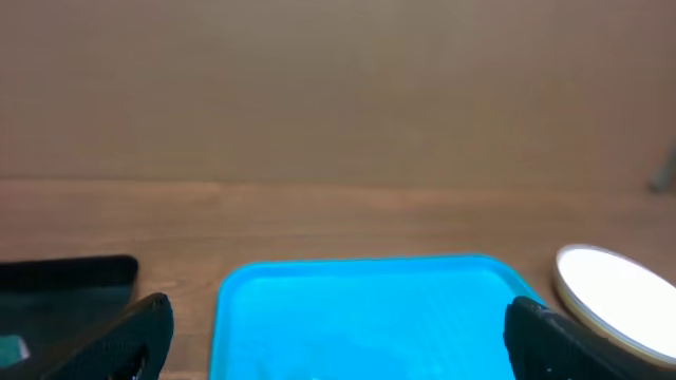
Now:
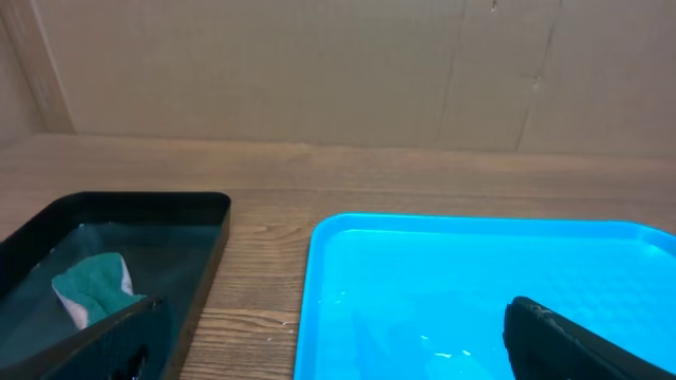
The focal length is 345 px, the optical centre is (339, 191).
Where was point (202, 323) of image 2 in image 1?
out of view
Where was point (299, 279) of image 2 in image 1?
[208, 336]
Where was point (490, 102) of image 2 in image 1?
[381, 146]
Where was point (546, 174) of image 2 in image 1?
[425, 209]
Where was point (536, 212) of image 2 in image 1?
[413, 248]
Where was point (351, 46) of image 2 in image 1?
[256, 97]
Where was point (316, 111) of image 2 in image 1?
[224, 153]
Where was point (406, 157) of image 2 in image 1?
[309, 196]
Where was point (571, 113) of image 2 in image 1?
[446, 155]
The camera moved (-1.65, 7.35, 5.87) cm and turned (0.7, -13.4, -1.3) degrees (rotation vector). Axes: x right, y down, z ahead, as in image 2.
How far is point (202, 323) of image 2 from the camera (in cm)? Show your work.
In image 1: out of view, so can't triangulate
Estimated depth: about 28.5 cm
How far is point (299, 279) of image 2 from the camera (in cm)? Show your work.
In image 1: (208, 336)
Lens distortion: small
Without the rotation = (208, 336) rotated by (-0.7, 13.4, 1.3) degrees = (291, 330)
Shift in y = 330 - 279 = 51 px
Pixels from centre = 330 - 191 = 139 px
Depth = (focal length * move down - pixels from centre * move ahead) / shift = (345 * 7.35 - 139 * 5.87) / 51 = (2535.75 - 815.93) / 51 = 1719.82 / 51 = 33.7 cm
